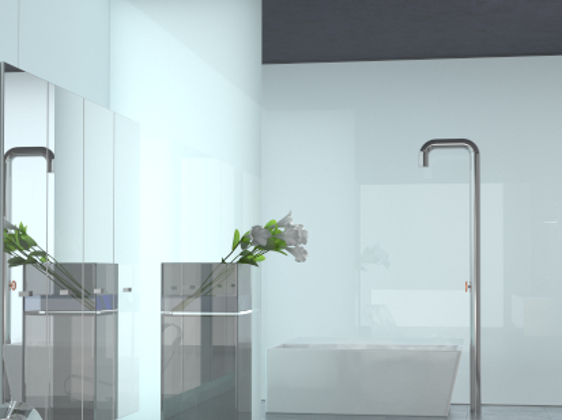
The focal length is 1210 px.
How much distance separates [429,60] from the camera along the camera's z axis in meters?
13.3

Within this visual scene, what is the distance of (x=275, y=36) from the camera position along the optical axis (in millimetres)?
12087

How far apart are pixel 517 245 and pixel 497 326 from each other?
2.98 feet

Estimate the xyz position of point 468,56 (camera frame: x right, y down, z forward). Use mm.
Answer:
(2040, -1670, 13240)

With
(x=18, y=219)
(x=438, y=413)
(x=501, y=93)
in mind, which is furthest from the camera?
(x=501, y=93)

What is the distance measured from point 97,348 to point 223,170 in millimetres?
2117

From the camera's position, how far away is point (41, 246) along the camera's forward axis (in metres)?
7.15

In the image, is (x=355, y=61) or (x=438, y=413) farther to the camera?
(x=355, y=61)

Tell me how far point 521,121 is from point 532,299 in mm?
1925

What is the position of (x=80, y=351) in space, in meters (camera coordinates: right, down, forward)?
(-1.31, 0.93, 7.85)

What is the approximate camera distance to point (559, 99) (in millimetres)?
13071

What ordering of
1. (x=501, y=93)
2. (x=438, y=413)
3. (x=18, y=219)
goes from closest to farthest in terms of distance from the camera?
1. (x=18, y=219)
2. (x=438, y=413)
3. (x=501, y=93)

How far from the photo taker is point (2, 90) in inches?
260

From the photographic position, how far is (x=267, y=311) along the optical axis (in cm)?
1345

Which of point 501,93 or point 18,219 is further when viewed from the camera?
point 501,93

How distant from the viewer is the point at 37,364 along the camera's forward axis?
7.05 meters

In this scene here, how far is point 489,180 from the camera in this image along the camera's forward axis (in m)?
13.1

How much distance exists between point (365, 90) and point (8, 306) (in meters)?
7.44

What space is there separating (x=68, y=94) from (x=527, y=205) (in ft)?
22.1

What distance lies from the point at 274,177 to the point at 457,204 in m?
2.05

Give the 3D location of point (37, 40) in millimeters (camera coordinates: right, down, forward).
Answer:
(-1666, -1162, 8254)

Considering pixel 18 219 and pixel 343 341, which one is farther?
pixel 343 341

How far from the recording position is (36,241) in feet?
23.2
